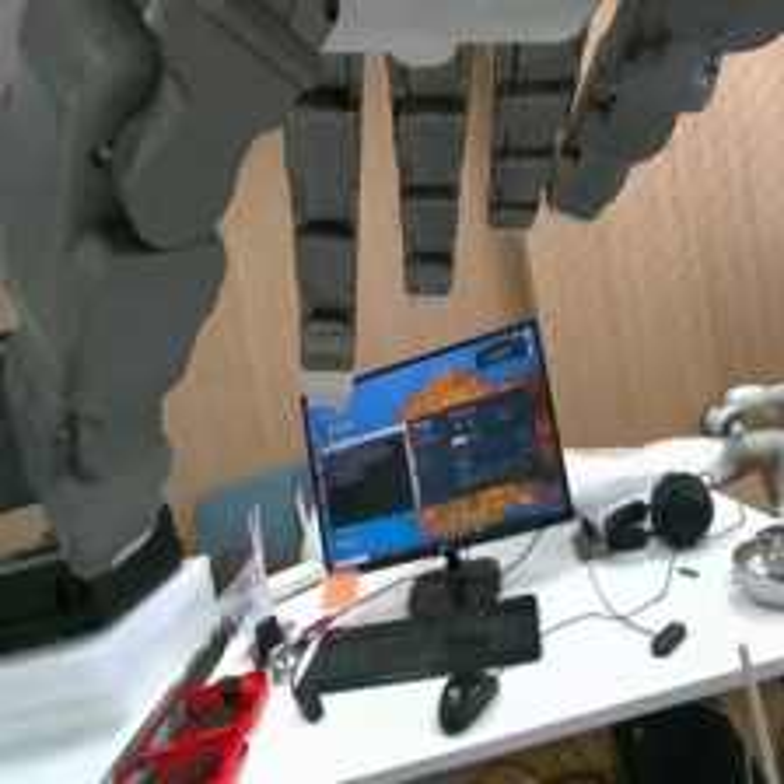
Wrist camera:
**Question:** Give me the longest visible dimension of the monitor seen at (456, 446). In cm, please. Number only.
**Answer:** 54.0

